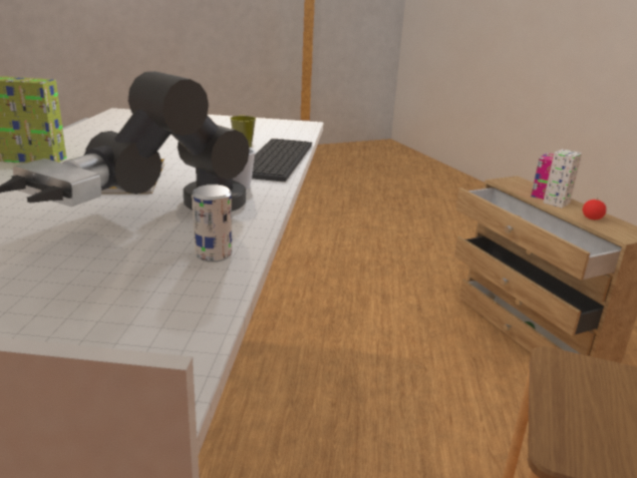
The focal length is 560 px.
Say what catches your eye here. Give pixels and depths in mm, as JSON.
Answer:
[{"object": "box", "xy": [23, 119], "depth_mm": 1371}, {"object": "cup", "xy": [244, 126], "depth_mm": 1604}, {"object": "can", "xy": [212, 223], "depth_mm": 938}, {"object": "keyboard", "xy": [279, 159], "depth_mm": 1499}]

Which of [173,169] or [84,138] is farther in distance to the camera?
[84,138]

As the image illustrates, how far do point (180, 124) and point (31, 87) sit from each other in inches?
21.90

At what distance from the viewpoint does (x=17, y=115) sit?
1.367 metres

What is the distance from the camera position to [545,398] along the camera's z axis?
1.241m

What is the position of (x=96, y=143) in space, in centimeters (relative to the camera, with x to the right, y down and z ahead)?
(-43.6, -18.8, 108.6)

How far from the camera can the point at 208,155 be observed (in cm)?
111.4

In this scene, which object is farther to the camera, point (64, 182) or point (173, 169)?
point (173, 169)

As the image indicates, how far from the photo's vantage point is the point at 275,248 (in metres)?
1.074

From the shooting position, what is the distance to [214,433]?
1719 mm

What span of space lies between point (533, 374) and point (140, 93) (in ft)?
3.491

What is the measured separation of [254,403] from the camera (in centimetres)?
184.8

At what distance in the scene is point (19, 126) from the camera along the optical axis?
1.379 metres

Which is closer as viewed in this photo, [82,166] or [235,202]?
[82,166]

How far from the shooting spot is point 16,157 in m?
1.413

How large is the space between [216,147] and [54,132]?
0.554 meters

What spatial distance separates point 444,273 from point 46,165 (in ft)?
6.928

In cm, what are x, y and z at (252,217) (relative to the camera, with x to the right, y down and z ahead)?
(-13.8, -4.6, 116.7)
